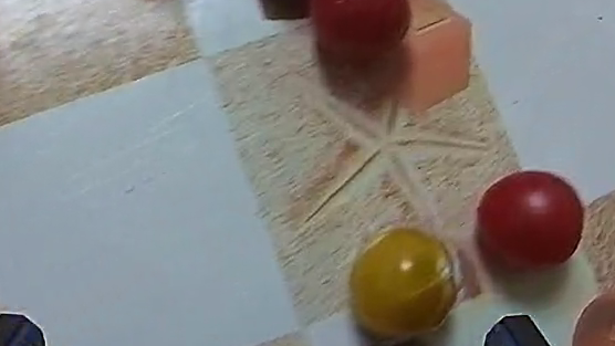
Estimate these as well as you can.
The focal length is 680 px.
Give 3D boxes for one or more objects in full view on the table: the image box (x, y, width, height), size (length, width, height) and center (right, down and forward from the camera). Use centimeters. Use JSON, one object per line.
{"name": "red cherry tomato", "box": [477, 170, 107, 99], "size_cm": [2.1, 2.0, 1.8], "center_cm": [4.8, 1.2, 14.9]}

